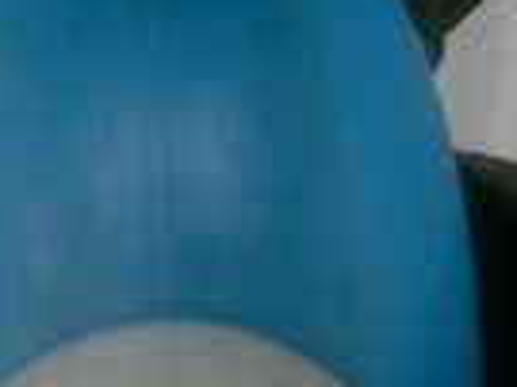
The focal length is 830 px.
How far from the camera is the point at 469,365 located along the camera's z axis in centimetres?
8.5

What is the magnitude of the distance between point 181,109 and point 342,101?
0.015m

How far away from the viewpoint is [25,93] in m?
0.071

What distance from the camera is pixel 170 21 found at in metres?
0.074

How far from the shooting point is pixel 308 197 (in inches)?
2.91

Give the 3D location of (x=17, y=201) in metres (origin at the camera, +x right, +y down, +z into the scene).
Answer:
(-0.021, 0.001, 0.069)

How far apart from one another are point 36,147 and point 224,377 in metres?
0.025

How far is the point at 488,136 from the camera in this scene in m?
0.291

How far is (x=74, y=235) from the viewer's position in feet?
0.225

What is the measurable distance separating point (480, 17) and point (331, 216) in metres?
0.227

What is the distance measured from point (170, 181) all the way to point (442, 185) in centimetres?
2.8

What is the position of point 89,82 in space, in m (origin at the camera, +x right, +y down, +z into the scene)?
(-0.015, -0.010, 0.071)

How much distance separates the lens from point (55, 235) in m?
0.068

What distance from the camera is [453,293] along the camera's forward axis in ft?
0.271

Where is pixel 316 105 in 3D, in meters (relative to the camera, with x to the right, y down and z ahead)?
(0.005, -0.008, 0.076)

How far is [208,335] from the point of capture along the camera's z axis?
68 mm
